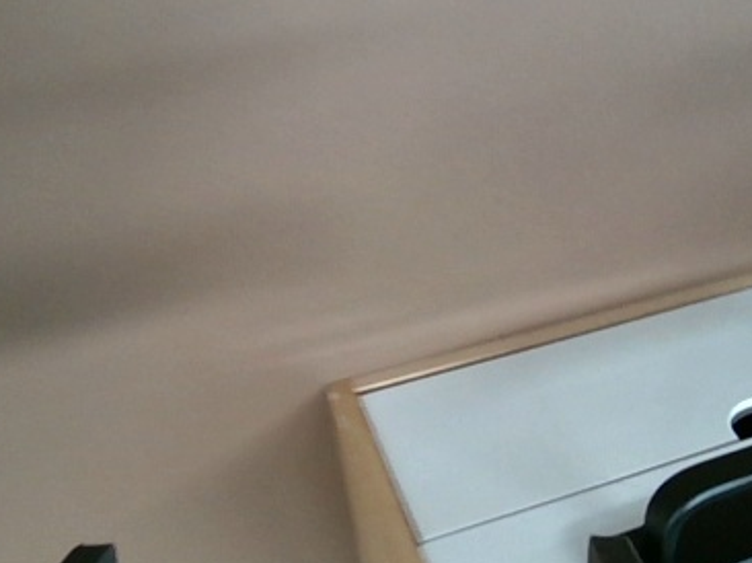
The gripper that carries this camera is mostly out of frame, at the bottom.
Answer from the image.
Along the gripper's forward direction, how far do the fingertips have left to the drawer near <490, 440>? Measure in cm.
19 centimetres

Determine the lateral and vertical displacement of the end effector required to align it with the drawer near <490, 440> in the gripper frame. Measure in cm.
5 centimetres to the right; 4 centimetres down

